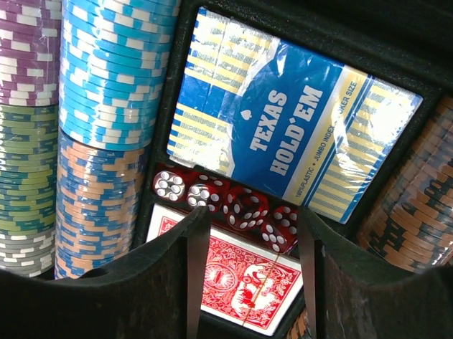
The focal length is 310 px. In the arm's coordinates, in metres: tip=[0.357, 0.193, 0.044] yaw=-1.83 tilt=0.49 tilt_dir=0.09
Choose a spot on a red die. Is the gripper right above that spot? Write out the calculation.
Red die: at (245, 203)
Going straight down, the gripper lands at: (256, 209)
Offset right in the image ≈ -0.005 m
Offset up in the image ≈ 0.003 m
Image right, in the arm's axes = (cos(yaw), sin(yaw)) = (cos(-1.83), sin(-1.83)) = (-0.256, -0.967)
Image up, in the arm's axes = (-sin(yaw), cos(yaw)) = (0.967, -0.256)
Move = offset right × image right + offset up × image up = -0.005 × (-0.256, -0.967) + 0.003 × (0.967, -0.256) = (0.004, 0.004) m
Target = tip + move = (0.357, 0.193) + (0.004, 0.004) = (0.361, 0.197) m
Length of the move = √(0.004² + 0.004²) = 0.006 m
Lined up (within 0.02 m)? 0.006 < 0.02, so yes
